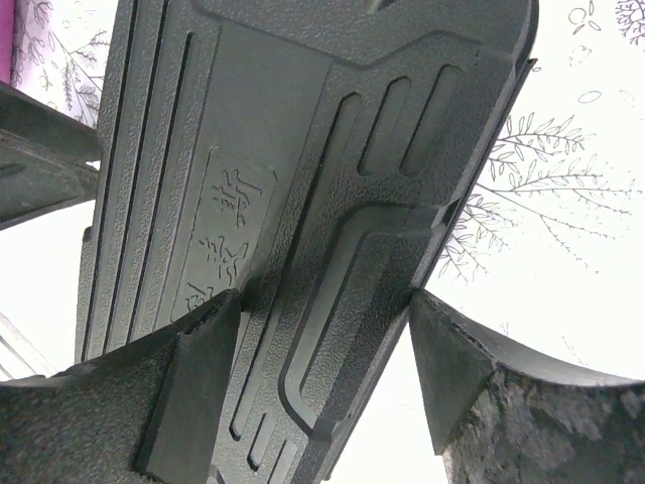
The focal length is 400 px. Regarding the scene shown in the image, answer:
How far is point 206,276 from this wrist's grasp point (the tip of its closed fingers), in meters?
0.047

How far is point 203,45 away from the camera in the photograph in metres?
0.132

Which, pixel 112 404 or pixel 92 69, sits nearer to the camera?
pixel 112 404

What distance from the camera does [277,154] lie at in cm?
13.0

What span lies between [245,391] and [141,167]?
0.319 feet

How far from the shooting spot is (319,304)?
0.438 feet

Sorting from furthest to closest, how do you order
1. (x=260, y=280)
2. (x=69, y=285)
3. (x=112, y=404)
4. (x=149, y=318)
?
(x=69, y=285) > (x=149, y=318) > (x=260, y=280) > (x=112, y=404)

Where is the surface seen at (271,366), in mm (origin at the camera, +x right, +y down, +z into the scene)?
(-20, 45, 148)

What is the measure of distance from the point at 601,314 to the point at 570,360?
2.5 cm

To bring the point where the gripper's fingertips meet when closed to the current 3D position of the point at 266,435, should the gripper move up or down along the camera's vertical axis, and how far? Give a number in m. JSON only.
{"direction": "down", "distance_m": 0.056}

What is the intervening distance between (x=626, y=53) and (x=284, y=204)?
0.135 meters

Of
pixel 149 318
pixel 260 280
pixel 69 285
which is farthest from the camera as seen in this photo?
pixel 69 285

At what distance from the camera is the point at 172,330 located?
9.9 cm

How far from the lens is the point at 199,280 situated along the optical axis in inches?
6.14

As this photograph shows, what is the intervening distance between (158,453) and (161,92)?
0.120 m

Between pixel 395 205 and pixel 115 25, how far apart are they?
0.408ft

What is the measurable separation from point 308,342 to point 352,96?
0.082 meters

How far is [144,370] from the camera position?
0.243 feet

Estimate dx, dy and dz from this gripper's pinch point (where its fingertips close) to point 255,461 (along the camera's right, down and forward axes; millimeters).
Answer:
(-28, 70, 12)

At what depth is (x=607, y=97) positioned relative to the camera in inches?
5.76

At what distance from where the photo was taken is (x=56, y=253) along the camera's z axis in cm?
28.4

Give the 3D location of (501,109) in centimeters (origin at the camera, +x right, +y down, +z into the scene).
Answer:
(4.9, -3.8, 10.9)

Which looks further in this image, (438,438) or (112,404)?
(438,438)

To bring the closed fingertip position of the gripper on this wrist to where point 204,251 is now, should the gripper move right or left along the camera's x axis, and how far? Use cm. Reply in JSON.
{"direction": "left", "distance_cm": 4.6}

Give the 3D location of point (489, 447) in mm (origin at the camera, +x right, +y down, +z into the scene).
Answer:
(32, 39, 75)

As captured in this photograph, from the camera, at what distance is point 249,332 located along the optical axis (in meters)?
0.149

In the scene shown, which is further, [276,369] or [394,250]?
[276,369]
